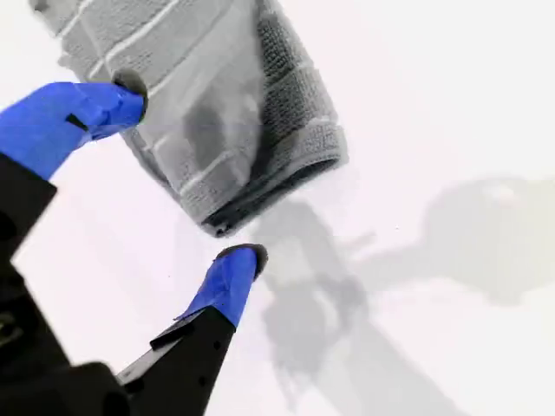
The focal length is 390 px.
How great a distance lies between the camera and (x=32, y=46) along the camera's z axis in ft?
0.79

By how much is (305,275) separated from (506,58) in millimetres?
134

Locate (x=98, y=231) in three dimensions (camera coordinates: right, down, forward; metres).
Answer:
(-0.120, 0.016, 0.258)

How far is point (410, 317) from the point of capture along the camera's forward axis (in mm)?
196

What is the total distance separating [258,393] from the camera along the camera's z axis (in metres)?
0.23

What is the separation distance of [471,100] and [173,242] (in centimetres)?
17.2

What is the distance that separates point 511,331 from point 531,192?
0.07 meters

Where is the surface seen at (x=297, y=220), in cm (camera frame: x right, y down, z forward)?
(0.9, 0.7, 20.6)

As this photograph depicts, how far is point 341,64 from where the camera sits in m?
0.17

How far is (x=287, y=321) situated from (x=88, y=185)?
154mm

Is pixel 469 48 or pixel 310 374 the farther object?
pixel 310 374

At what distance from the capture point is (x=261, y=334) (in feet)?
0.75

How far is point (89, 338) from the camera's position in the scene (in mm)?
268

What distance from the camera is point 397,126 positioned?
169mm

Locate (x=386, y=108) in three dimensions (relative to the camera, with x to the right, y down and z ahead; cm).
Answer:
(4.5, -4.2, 16.8)

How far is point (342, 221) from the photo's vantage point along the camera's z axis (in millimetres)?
197

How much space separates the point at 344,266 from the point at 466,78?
0.10 metres

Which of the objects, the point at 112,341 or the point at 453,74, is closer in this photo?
the point at 453,74

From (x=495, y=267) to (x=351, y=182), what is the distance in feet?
0.24

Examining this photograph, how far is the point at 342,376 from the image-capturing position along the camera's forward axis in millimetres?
211
